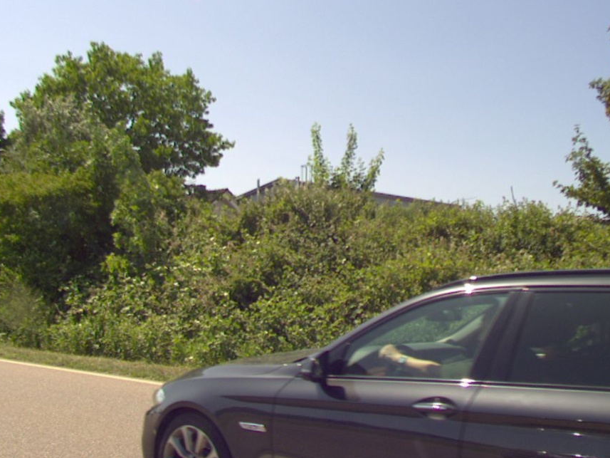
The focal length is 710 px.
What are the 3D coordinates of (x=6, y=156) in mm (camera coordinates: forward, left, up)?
(30368, 12616, 2960)

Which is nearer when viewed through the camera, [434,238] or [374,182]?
[434,238]

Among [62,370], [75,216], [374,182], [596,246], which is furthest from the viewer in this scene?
[374,182]

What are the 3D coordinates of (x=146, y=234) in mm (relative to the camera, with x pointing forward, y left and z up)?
(16868, 3762, -138)

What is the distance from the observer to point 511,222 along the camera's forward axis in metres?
14.1

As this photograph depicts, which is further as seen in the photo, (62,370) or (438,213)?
(438,213)

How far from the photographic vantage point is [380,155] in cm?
2308

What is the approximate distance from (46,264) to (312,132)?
926 cm

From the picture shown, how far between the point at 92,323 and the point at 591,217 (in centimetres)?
1036

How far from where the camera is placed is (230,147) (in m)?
38.2

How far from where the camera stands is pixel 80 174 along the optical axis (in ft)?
61.1

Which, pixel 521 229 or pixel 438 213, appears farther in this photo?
pixel 438 213

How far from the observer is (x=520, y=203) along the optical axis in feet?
49.8

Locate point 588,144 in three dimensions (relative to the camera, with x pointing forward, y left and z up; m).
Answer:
(10.32, -4.11, 1.18)

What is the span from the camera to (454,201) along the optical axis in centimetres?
1574

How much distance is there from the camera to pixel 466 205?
53.1 ft

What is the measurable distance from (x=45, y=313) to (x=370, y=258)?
8416 mm

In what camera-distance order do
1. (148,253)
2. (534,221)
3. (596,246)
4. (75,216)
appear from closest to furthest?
(596,246) → (534,221) → (148,253) → (75,216)

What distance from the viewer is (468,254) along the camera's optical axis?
43.4ft

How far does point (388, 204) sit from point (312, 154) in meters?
6.35

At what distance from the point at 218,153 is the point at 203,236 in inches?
774

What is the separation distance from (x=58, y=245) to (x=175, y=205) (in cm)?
377

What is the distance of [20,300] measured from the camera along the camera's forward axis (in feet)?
61.4
